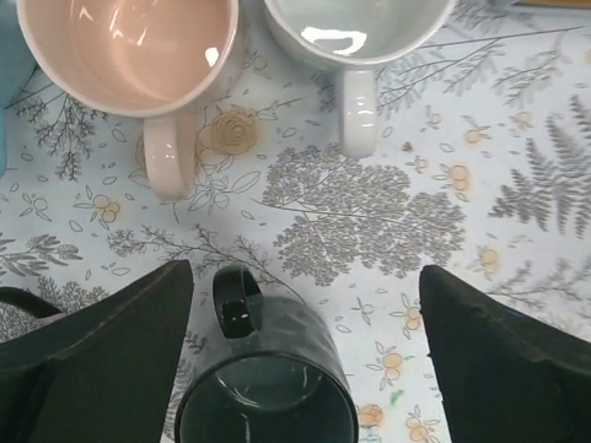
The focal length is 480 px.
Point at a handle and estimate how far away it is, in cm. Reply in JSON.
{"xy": [355, 86], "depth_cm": 21.2}
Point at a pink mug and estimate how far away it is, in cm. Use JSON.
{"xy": [130, 16], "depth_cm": 27.0}
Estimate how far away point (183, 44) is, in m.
0.272
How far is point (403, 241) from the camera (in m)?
0.308
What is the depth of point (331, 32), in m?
0.280
